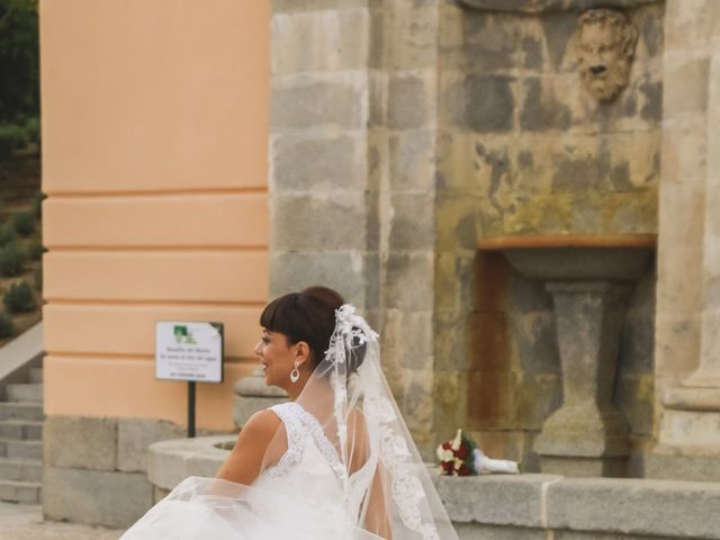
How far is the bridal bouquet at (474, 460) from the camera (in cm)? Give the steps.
Opposite edges: (439, 467), (518, 463)
Real size ≈ 37.5 cm
Size in the image = √((518 − 439)² + (467 − 463)²) = 79 px
Focal length ≈ 3040 px
Distance = focal length × real size ÷ size in the image = 3040 × 37.5 ÷ 79 = 1443.0 cm
